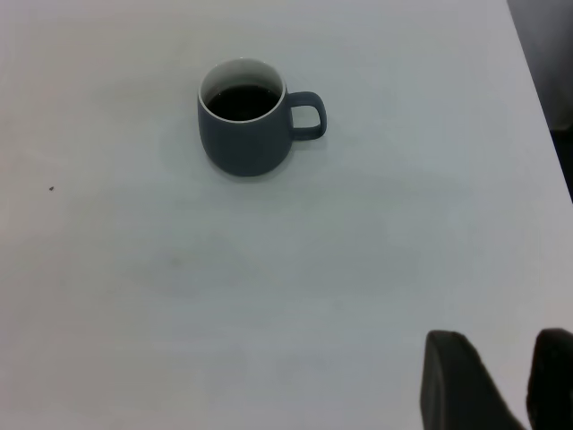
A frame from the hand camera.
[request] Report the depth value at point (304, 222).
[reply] 53.8 cm.
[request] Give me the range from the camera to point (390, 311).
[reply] 49.2 cm.
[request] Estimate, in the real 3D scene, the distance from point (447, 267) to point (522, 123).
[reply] 20.2 cm.
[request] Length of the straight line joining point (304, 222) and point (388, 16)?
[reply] 31.1 cm.
